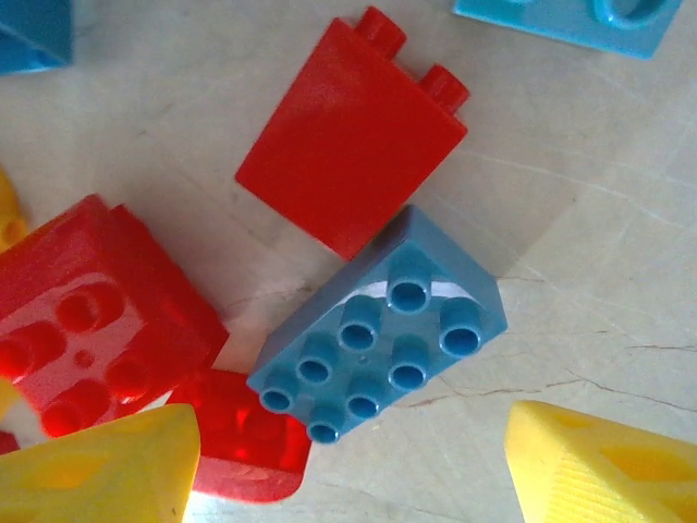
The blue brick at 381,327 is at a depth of 100 millimetres.
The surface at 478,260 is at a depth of 108 millimetres.
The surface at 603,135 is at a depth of 89 millimetres.
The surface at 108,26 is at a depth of 94 millimetres.
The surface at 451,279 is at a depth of 90 millimetres.
